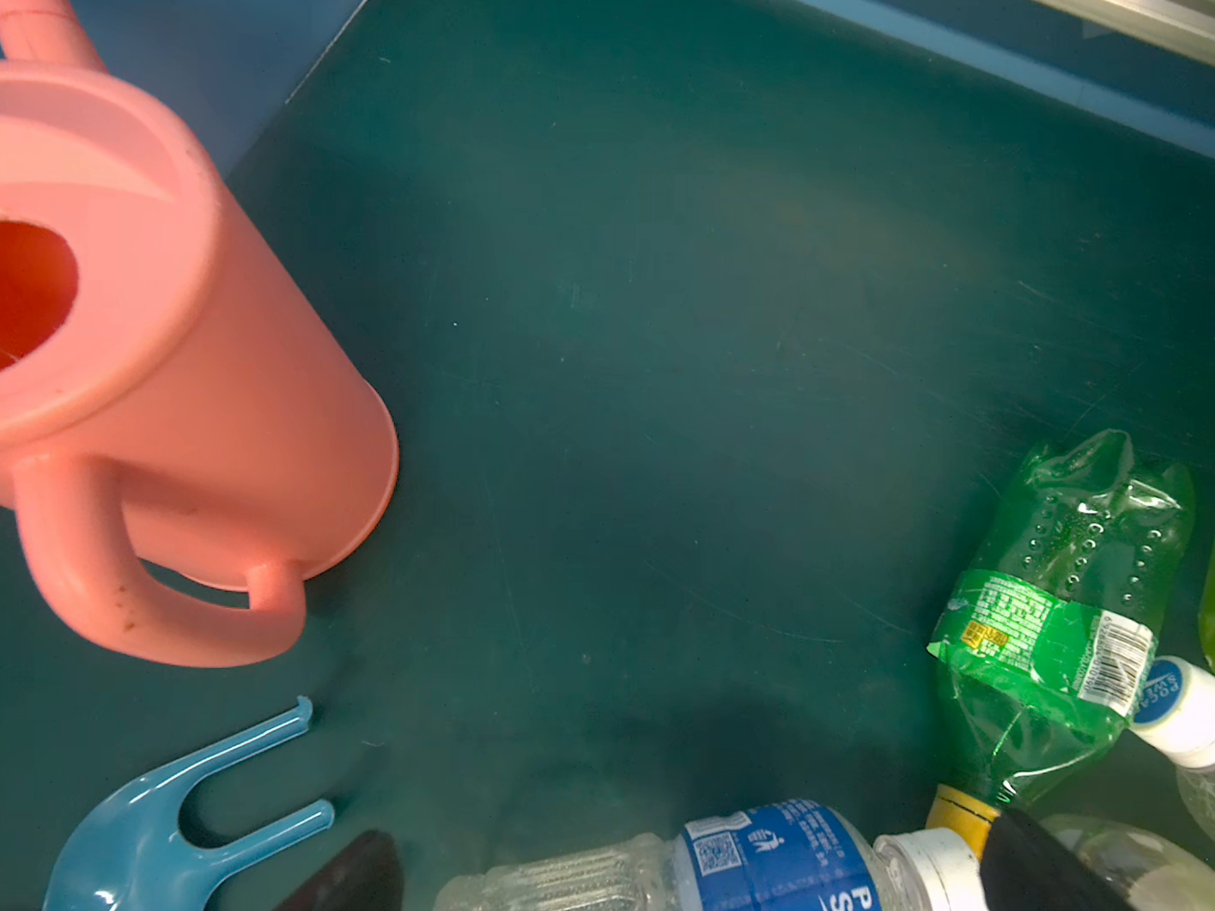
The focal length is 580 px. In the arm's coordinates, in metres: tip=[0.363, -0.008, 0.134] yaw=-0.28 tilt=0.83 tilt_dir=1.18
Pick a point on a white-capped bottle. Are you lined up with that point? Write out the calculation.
White-capped bottle: pixel (760, 895)
Spot straight below the gripper: (635, 797)
Offset right in the image ≈ 0.031 m
Offset up in the image ≈ -0.019 m
Image right, in the arm's axes = (cos(yaw), sin(yaw)) = (cos(-0.28), sin(-0.28)) = (0.961, -0.276)
Image up, in the arm's axes = (-sin(yaw), cos(yaw)) = (0.276, 0.961)
Move = offset right × image right + offset up × image up = 0.031 × (0.961, -0.276) + (-0.019) × (0.276, 0.961) = (0.025, -0.027) m
New position = tip + move = (0.363, -0.008) + (0.025, -0.027) = (0.388, -0.035) m
Length of the move = √(0.025² + (-0.027)²) = 0.037 m
Lined up (within 0.02 m)? 0.037 ≥ 0.02, so no
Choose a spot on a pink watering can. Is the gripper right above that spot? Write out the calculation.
Pink watering can: pixel (93, 352)
Spot straight below the gripper: (635, 797)
Offset right in the image ≈ -0.116 m
Offset up in the image ≈ 0.086 m
Image right, in the arm's axes = (cos(yaw), sin(yaw)) = (cos(-0.28), sin(-0.28)) = (0.961, -0.276)
Image up, in the arm's axes = (-sin(yaw), cos(yaw)) = (0.276, 0.961)
Move = offset right × image right + offset up × image up = -0.116 × (0.961, -0.276) + 0.086 × (0.276, 0.961) = (-0.088, 0.115) m
New position = tip + move = (0.363, -0.008) + (-0.088, 0.115) = (0.275, 0.107) m
Length of the move = √((-0.088)² + 0.115²) = 0.145 m
Lined up (within 0.02 m)? 0.145 ≥ 0.02, so no
